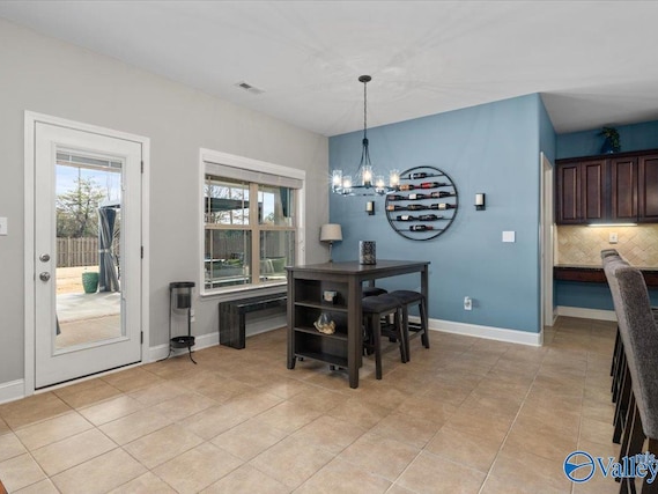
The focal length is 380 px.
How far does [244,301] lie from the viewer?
4.42 metres

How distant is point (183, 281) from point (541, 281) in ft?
13.4

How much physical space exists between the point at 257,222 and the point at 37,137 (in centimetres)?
255

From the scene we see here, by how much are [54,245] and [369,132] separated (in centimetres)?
423

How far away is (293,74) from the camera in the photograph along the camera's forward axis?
371 cm

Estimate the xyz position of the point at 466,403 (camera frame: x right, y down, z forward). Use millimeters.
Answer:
(1009, 1149, 2813)

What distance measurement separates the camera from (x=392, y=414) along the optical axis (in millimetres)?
2615

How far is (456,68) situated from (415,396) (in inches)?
117

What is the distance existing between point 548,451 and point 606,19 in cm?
302

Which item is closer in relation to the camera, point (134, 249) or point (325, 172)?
point (134, 249)

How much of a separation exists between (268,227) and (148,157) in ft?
6.25

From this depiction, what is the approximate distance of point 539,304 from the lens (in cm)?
438

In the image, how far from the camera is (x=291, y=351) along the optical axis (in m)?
3.47

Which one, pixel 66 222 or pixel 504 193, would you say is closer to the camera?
pixel 66 222

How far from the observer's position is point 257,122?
4.76 metres

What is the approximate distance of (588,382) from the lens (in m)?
3.25

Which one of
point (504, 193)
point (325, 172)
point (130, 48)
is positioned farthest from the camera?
point (325, 172)

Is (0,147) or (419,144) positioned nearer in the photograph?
(0,147)

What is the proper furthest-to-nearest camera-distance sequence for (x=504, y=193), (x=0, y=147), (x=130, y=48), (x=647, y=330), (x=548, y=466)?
(x=504, y=193), (x=130, y=48), (x=0, y=147), (x=548, y=466), (x=647, y=330)

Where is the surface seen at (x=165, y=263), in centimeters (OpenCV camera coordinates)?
(-166, 16, 375)

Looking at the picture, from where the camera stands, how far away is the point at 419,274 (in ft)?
16.8

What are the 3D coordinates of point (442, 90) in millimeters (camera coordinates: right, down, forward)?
(1234, -1708, 4170)

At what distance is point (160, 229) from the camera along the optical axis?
369cm
